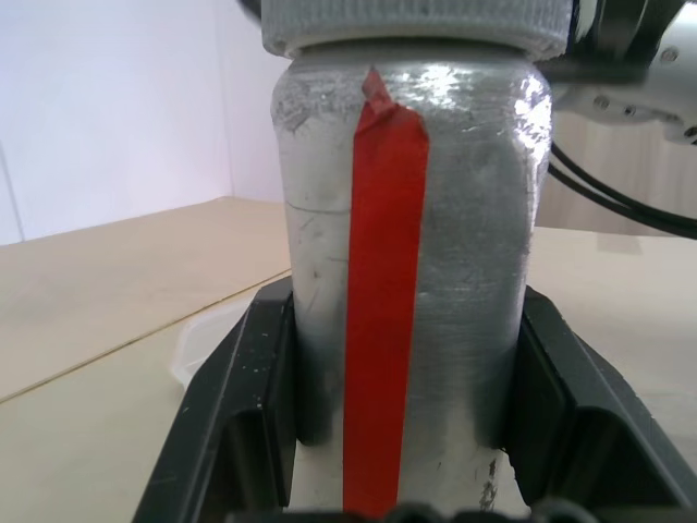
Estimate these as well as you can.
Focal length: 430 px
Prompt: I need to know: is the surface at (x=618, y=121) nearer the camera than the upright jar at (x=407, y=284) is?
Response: no

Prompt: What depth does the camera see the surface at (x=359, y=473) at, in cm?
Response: 7.0 cm

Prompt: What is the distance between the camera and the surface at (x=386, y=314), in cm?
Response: 6.1 cm

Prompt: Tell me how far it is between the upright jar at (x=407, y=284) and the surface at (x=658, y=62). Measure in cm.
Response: 18.1 cm

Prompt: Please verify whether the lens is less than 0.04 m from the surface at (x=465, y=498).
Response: no

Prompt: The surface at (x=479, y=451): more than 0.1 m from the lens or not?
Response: no

